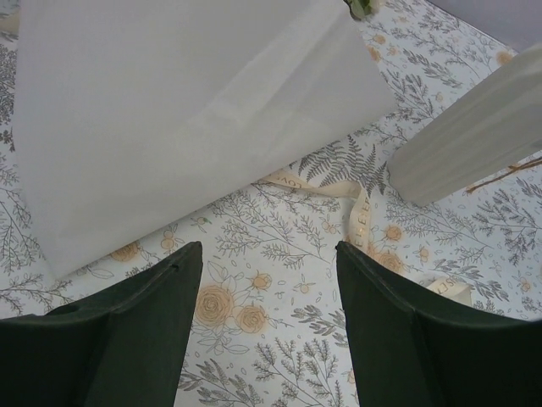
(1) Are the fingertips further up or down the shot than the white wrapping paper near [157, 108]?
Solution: down
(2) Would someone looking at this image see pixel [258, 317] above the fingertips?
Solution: no
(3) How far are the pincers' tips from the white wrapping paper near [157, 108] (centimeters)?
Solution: 18.2 cm
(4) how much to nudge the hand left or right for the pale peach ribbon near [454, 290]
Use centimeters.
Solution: 20.4 cm to the right
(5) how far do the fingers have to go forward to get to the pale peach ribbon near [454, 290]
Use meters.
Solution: 0.085 m
